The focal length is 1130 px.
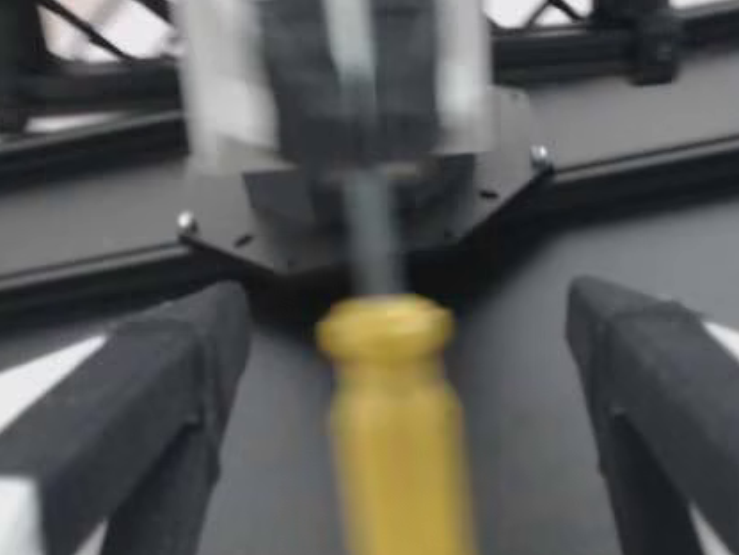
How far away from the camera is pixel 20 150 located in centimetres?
75.5

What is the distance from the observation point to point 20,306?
616 millimetres

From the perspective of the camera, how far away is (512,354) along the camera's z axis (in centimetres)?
51.5

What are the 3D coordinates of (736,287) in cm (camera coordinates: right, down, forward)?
(17.3, 0.5, 53.1)

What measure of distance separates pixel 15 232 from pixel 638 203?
0.37 m

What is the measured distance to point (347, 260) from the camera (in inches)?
22.01

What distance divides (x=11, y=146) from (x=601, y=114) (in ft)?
1.27

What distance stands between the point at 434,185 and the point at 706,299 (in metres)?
0.15

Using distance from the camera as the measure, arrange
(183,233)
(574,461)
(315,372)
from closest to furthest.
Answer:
(574,461) < (315,372) < (183,233)

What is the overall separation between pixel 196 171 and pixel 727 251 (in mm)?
298

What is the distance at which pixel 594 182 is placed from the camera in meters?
0.61

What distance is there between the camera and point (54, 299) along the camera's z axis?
0.61m

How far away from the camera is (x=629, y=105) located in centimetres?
70.3

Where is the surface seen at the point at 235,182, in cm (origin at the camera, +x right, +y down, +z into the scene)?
(-7.5, -5.3, 63.5)

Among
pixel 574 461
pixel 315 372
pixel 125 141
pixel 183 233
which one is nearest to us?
pixel 574 461

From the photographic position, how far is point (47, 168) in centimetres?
75.9

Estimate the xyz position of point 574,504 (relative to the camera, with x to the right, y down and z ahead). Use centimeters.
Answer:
(7.9, 8.7, 43.1)

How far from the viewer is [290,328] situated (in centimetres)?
56.0

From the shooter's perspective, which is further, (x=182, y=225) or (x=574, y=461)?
(x=182, y=225)

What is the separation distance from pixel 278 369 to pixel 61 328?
0.14 metres

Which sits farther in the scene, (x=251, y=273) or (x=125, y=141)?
(x=125, y=141)

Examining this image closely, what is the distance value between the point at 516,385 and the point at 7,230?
35.6 centimetres
